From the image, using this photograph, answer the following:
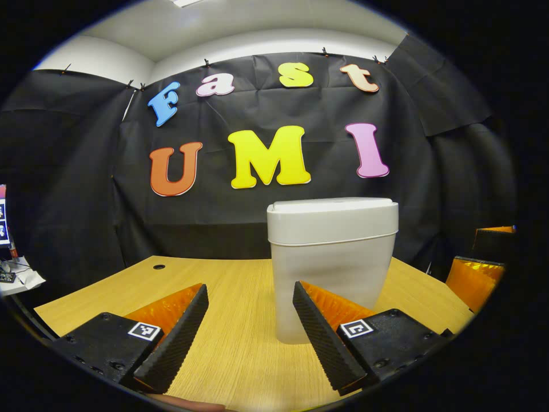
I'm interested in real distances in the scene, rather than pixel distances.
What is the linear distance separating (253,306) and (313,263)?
27.5 cm

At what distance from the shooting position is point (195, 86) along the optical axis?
0.736m

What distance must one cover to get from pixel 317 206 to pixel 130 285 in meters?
0.599

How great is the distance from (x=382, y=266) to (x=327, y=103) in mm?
856

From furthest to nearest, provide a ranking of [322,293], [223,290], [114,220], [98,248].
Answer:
[114,220] → [98,248] → [223,290] → [322,293]

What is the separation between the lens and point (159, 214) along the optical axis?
71.6cm

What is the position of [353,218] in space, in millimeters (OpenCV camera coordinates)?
(90, 15, 194)

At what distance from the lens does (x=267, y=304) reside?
38.5 centimetres

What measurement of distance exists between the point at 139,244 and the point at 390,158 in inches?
50.96

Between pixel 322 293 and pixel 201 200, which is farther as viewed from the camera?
pixel 201 200

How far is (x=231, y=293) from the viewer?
430 millimetres

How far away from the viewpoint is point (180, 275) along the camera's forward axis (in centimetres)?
52.2

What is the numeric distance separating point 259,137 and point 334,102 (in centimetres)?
44.4

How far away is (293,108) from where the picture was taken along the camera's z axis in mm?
747

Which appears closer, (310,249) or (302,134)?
(310,249)

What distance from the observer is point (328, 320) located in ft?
0.283

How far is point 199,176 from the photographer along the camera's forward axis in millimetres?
737

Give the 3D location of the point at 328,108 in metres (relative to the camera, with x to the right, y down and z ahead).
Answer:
(0.276, -0.529, 0.740)

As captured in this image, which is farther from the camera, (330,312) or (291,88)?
(291,88)

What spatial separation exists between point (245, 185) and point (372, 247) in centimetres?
60.4

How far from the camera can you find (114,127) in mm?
644

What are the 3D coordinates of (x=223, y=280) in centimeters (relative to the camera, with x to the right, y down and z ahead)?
(-15.3, 26.4, 50.7)

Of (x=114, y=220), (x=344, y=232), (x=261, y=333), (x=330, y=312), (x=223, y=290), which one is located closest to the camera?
(x=330, y=312)
